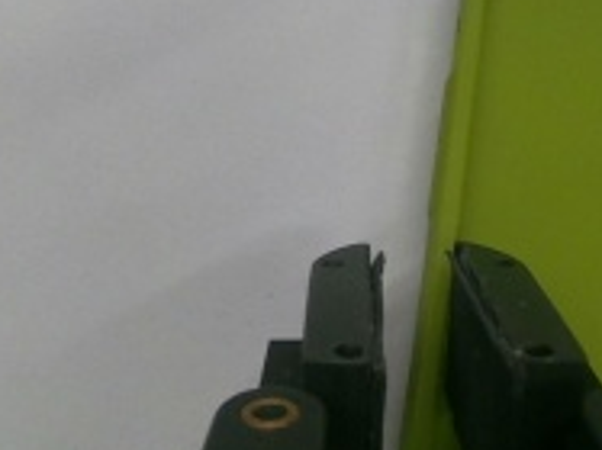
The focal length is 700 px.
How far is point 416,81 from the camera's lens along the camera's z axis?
13.7 centimetres

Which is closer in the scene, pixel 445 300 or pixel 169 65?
pixel 445 300

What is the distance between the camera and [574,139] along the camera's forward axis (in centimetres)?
11.7

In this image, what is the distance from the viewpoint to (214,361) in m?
0.118

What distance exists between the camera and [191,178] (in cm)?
13.2

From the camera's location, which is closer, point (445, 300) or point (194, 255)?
point (445, 300)

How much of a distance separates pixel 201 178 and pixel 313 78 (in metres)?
0.030

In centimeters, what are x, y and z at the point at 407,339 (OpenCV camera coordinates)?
(1.6, 1.8, 10.6)

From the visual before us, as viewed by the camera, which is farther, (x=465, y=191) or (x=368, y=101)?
(x=368, y=101)

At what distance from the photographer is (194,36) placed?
14.4 cm

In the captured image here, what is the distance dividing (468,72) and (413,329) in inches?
1.76

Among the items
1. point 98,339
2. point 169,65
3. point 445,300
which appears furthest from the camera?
point 169,65

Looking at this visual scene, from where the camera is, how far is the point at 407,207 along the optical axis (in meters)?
0.127

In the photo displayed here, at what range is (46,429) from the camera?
11.5 centimetres

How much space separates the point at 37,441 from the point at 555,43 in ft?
0.372

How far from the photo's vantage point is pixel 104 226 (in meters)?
0.129

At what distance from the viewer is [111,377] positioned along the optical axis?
4.65 inches

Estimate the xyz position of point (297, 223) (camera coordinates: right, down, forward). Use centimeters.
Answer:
(0.0, 0.0, 12.7)

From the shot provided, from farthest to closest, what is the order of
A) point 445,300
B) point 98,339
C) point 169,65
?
1. point 169,65
2. point 98,339
3. point 445,300

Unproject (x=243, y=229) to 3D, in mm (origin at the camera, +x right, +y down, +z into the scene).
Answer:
(-10, 1, 127)

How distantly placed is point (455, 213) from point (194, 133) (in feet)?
0.180
